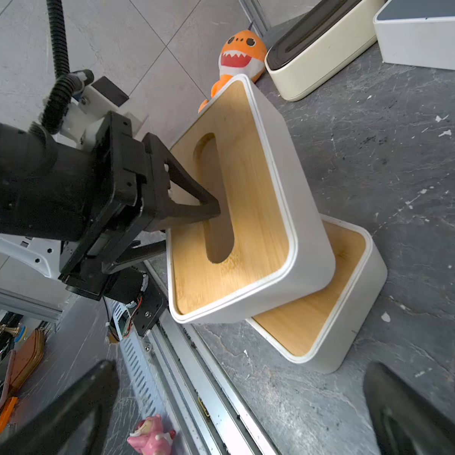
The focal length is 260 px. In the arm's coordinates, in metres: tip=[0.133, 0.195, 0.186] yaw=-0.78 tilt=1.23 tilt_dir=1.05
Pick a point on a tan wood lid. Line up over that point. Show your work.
Tan wood lid: pixel (248, 204)
Spot straight below the gripper: (372, 415)
Offset right in the image ≈ -0.013 m
Offset up in the image ≈ 0.101 m
Image right, in the arm's axes = (cos(yaw), sin(yaw)) = (cos(-0.78), sin(-0.78)) = (0.711, -0.703)
Image up, in the arm's axes = (-sin(yaw), cos(yaw)) = (0.703, 0.711)
Move = offset right × image right + offset up × image up = -0.013 × (0.711, -0.703) + 0.101 × (0.703, 0.711) = (0.062, 0.081) m
Target = tip + move = (0.133, 0.195) + (0.062, 0.081) = (0.195, 0.276) m
Length of the move = √(0.062² + 0.081²) = 0.102 m
Lined up before the move (within 0.02 m)? 0.102 ≥ 0.02, so no
